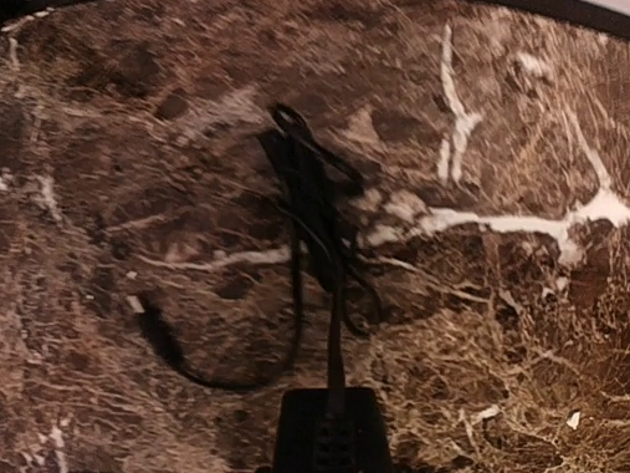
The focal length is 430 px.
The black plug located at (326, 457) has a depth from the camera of eight centimetres.
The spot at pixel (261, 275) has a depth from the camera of sixteen centimetres.
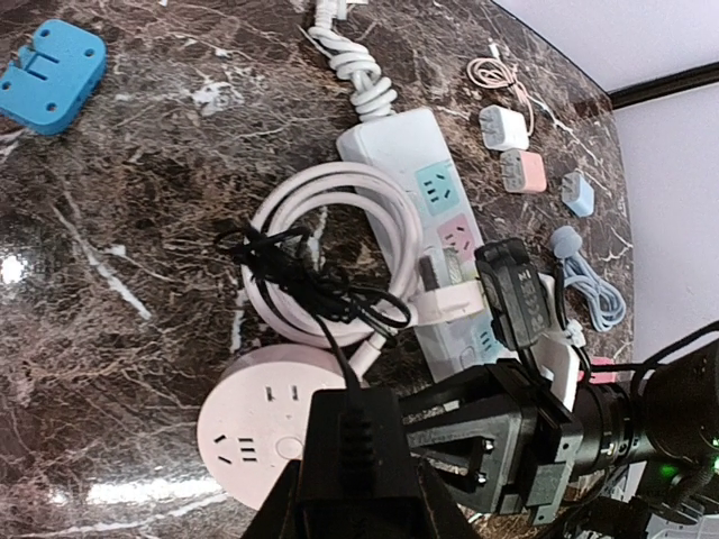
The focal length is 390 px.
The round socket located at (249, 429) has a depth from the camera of eighteen centimetres.
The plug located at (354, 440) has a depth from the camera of nine centimetres.
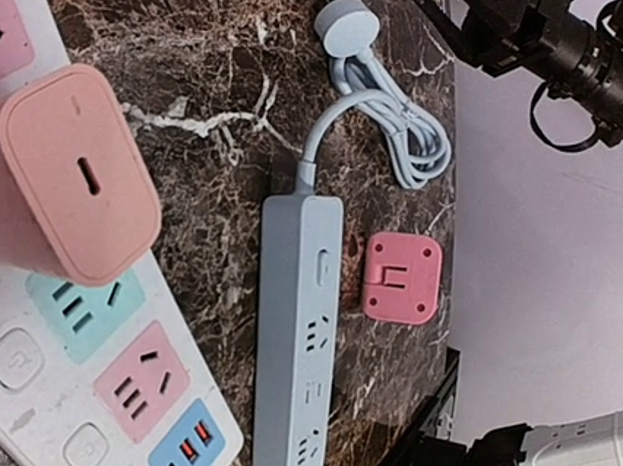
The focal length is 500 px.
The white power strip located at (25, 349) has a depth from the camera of twelve centimetres.
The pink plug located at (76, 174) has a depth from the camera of nine centimetres.
